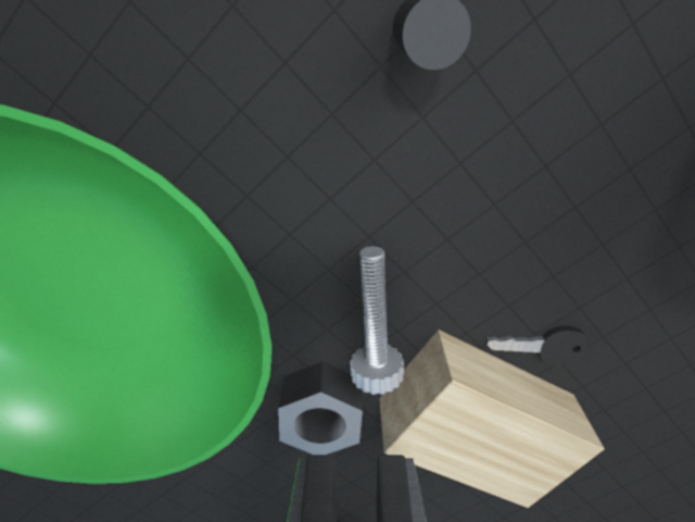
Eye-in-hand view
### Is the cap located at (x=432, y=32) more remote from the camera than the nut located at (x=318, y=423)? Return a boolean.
False

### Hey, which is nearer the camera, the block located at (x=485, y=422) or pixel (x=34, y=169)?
That would be pixel (x=34, y=169).

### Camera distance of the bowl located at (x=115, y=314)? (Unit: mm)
Close to 203 mm.

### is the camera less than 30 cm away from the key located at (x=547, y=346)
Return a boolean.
True

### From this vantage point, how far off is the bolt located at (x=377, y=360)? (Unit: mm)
About 202 mm from the camera.

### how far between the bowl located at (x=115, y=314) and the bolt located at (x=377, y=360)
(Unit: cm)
Close to 11.7 cm.

